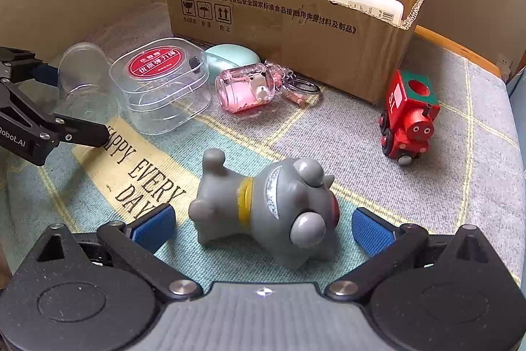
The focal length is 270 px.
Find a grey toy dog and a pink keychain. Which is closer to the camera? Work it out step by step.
Grey toy dog: at (286, 207), depth ~ 10.8 cm
Pink keychain: at (250, 86), depth ~ 19.9 cm
Comparison: 10.8 < 19.9
Closer to the camera: grey toy dog
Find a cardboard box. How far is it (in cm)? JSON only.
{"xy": [335, 43], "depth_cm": 20.0}
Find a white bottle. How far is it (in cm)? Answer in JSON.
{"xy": [382, 7], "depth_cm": 25.7}
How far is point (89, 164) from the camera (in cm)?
17.5
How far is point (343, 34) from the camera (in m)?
0.191
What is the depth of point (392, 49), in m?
0.176
